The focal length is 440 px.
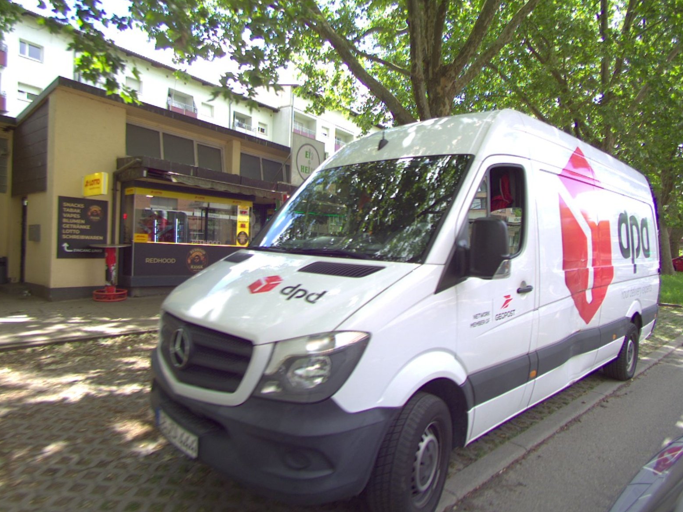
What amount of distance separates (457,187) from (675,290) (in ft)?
51.1

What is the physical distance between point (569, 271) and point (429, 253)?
1.96 metres

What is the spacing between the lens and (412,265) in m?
2.34

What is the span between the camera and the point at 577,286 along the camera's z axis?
12.8 ft

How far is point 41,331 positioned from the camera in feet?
19.0

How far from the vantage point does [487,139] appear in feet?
9.89

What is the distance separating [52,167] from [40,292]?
8.26 feet

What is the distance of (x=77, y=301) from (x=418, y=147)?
776cm

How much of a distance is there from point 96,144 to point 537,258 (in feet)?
29.0

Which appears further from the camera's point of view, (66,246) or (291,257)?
(66,246)

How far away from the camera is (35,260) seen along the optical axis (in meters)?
8.75

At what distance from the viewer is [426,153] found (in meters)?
3.07

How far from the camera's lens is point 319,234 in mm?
3321

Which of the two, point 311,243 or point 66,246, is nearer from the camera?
point 311,243

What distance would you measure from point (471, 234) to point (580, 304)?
2089mm

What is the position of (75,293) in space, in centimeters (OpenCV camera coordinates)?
(-543, 73, 851)

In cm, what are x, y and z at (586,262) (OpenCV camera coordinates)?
(219, 5, 411)

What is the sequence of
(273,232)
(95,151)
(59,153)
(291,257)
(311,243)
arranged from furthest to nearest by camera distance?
1. (95,151)
2. (59,153)
3. (273,232)
4. (311,243)
5. (291,257)

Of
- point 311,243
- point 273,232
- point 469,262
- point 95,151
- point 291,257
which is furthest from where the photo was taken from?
point 95,151

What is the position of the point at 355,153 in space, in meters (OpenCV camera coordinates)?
(0.11, -0.82, 3.65)

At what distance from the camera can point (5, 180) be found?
384 inches

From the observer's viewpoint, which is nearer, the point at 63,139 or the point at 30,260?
the point at 63,139

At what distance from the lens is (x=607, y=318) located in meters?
4.53
